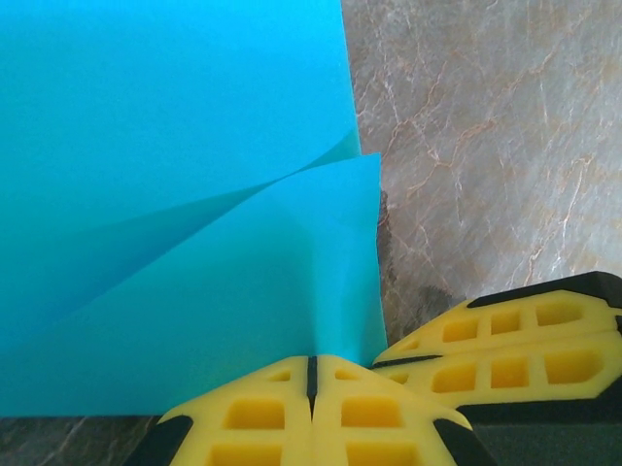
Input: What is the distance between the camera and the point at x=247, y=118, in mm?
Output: approx. 70mm
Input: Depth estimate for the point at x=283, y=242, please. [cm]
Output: approx. 8.0cm
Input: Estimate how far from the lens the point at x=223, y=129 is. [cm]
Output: approx. 6.7cm
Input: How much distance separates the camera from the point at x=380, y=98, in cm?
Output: approx. 9.6cm
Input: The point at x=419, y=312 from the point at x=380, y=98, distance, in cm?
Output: approx. 7.0cm
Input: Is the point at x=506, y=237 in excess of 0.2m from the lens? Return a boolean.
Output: false
